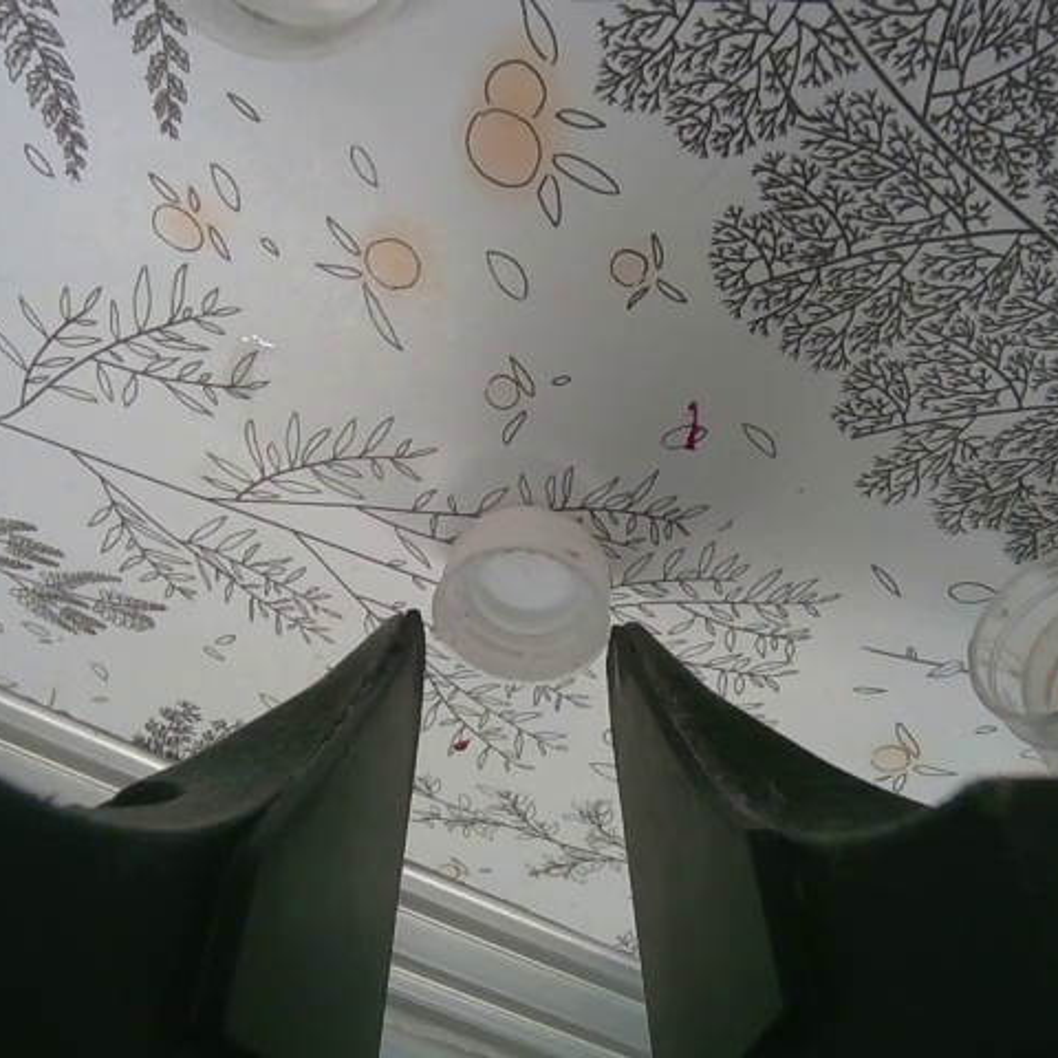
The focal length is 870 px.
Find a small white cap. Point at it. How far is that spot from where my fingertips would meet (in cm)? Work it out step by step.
Where the fingertips would meet: pixel (512, 637), depth ≈ 14.9 cm
Small white cap: pixel (525, 585), depth ≈ 15.0 cm
Ahead = object depth − fingertip depth = 15.0 − 14.9 = 0.1 cm
Right of the fingertips ≈ 0.2 cm
Down from the fingertips ≈ -0.9 cm
Total distance = √(ahead² + right² + down²) = √(0.1² + 0.2² + (-0.9)²) = 0.9 cm
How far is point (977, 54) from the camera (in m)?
0.107
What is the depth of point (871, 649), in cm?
16.1
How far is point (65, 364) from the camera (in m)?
0.150
